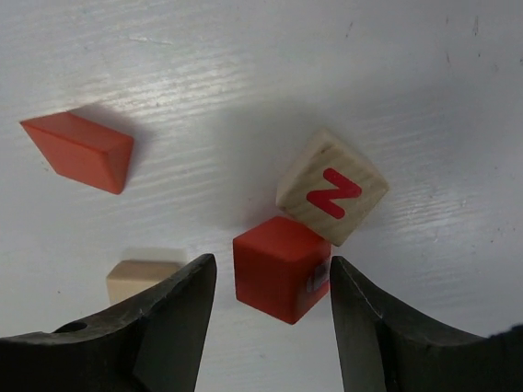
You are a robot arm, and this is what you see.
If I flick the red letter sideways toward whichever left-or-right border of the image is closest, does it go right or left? right
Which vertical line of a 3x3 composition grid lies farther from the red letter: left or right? left
